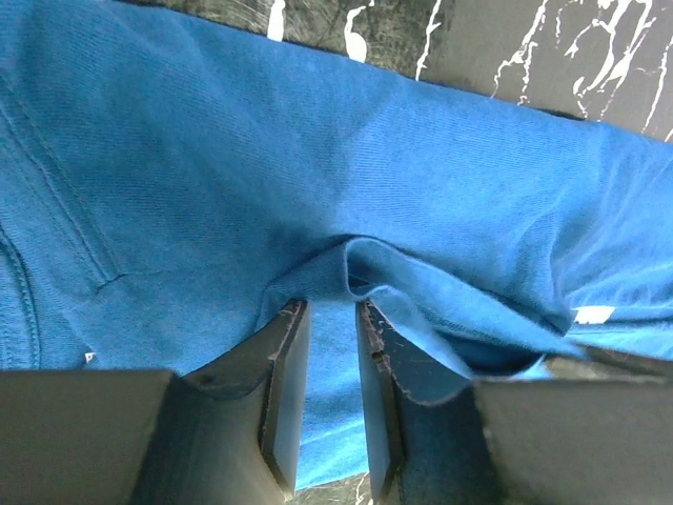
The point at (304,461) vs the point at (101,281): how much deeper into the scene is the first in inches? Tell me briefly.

In this image, the point at (304,461) is behind the point at (101,281) by roughly 3.5 in.

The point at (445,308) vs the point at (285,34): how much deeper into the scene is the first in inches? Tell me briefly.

In this image, the point at (445,308) is behind the point at (285,34) by roughly 1.9 in.

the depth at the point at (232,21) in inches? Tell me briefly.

Seen from the camera, the point at (232,21) lies at a depth of 4.1 in.

